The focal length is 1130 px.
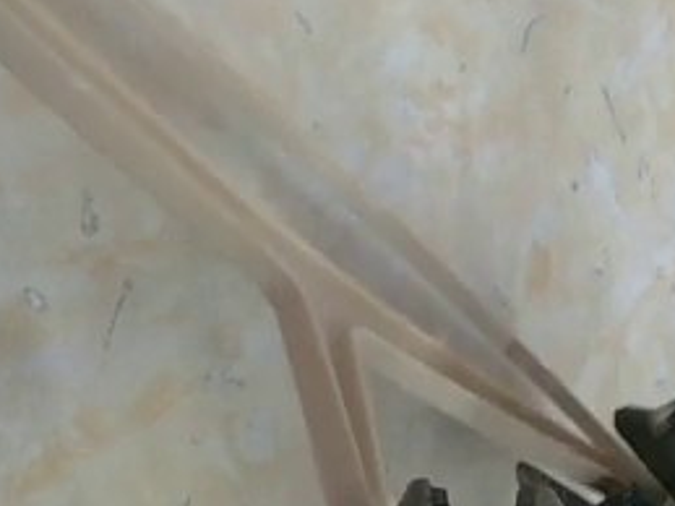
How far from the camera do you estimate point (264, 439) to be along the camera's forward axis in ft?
1.054

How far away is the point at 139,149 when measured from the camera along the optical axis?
30.2 cm

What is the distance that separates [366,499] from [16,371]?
10.9 cm

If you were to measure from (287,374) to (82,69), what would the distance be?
0.099 meters

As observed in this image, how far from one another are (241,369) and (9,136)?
0.086 m

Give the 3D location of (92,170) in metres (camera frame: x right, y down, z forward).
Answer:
(-0.060, -0.019, 0.293)

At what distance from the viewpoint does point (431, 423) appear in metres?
0.364

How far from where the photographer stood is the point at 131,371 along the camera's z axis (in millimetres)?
296

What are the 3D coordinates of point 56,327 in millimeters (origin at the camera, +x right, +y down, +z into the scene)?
(-67, 19, 284)

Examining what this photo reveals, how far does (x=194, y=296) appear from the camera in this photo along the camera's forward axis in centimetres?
30.9

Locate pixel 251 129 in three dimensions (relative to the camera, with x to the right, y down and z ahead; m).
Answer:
(-0.023, -0.034, 0.324)

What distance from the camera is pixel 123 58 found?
0.986 ft

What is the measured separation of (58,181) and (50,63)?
0.028 metres

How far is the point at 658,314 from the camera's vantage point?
449 mm

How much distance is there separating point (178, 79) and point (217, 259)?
1.90 inches

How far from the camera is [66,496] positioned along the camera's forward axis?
0.924ft

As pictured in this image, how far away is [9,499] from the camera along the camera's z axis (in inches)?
10.74
